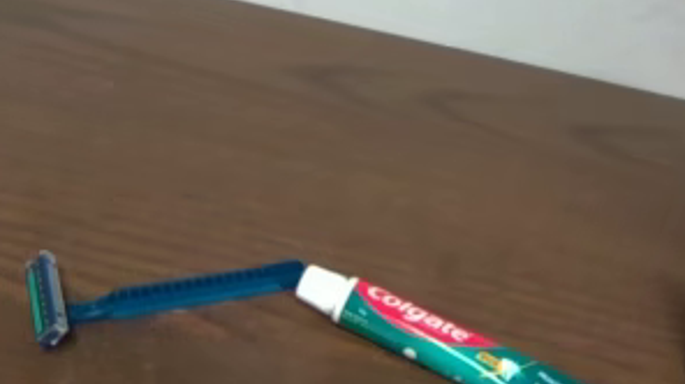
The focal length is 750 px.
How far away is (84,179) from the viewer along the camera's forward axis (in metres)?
0.394

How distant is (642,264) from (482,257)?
0.099 m

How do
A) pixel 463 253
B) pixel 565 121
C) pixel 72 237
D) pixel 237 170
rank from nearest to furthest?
pixel 72 237 → pixel 463 253 → pixel 237 170 → pixel 565 121

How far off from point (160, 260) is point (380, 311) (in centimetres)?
10.6

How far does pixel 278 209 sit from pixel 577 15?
1.073 ft

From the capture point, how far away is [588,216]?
448mm

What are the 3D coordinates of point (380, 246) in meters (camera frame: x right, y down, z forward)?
(0.021, 0.028, 0.391)

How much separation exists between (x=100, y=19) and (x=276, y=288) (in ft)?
0.936

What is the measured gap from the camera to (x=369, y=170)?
446 mm

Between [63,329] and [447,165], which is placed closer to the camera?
[63,329]

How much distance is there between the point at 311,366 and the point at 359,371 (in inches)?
0.81

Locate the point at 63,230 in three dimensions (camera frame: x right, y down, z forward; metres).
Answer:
(-0.127, 0.017, 0.361)

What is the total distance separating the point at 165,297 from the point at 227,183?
95mm

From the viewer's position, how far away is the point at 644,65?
605 millimetres

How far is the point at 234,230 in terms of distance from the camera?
382mm

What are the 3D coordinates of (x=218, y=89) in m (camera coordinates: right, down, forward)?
(-0.078, -0.066, 0.491)

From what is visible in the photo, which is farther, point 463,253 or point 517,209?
point 517,209

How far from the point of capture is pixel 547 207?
1.464ft

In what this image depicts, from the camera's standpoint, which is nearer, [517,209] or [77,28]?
[517,209]

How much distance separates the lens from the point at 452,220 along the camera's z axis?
419 mm

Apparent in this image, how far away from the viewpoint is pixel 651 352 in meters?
0.358

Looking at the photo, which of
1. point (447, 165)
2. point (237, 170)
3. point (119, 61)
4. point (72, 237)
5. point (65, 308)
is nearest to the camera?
point (65, 308)

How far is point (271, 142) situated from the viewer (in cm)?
45.1
